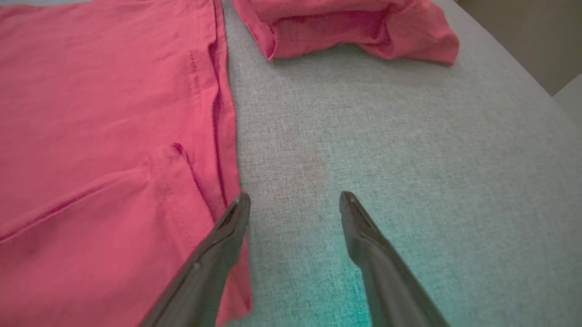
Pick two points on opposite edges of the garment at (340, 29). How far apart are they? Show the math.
Physical size ≈ 14.2 cm
Opposite edges: (247, 27), (453, 32)
Size in pixels = sqrt((453 - 247)^2 + (32 - 27)^2) = 206 px
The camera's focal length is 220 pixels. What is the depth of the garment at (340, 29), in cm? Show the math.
Depth = focal length * physical size / size in pixels = 220 * 14.2 / 206 = 15.2 cm
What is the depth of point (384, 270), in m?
0.067
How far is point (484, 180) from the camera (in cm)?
12.6
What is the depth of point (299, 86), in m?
0.144
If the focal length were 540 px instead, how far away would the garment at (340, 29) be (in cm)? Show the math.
Depth = focal length * physical size / size in pixels = 540 * 14.2 / 206 = 37.2 cm
